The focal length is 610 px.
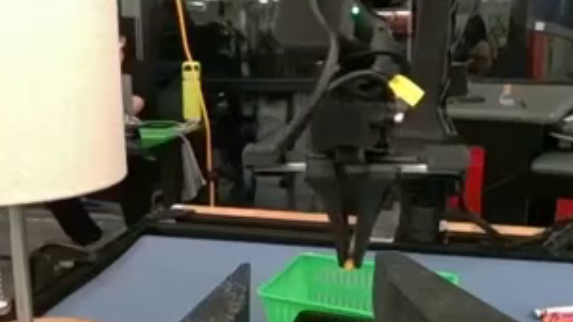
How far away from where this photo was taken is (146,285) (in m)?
0.66

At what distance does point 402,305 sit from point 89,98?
318 millimetres

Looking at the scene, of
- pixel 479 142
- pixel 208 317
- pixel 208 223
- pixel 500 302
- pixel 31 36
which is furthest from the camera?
pixel 479 142

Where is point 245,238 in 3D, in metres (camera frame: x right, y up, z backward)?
(-0.055, -0.102, -0.797)

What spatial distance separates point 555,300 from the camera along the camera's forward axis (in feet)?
2.06

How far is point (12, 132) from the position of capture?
0.34 metres

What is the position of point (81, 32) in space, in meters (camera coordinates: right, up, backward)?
(-0.124, 0.077, -0.362)

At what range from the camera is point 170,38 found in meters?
3.44

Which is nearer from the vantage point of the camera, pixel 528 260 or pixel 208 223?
pixel 528 260

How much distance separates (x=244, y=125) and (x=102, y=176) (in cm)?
328.4

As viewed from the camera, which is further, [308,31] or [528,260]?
[528,260]

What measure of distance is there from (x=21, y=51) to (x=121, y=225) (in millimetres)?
2777

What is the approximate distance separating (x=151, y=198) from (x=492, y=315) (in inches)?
97.58

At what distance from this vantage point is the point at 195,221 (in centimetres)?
86.7

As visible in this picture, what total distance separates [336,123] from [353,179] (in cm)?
5.7

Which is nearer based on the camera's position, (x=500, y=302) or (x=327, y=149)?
(x=327, y=149)

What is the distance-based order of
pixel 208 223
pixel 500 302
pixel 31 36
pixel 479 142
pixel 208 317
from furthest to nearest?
pixel 479 142, pixel 208 223, pixel 500 302, pixel 31 36, pixel 208 317

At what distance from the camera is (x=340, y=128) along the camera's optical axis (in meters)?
0.46

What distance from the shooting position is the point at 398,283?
9.4 centimetres

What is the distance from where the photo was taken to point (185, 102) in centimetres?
264.8

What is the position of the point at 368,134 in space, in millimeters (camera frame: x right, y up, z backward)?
(60, 19, -462)

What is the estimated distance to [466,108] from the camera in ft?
3.68

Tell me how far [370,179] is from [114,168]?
0.664 feet
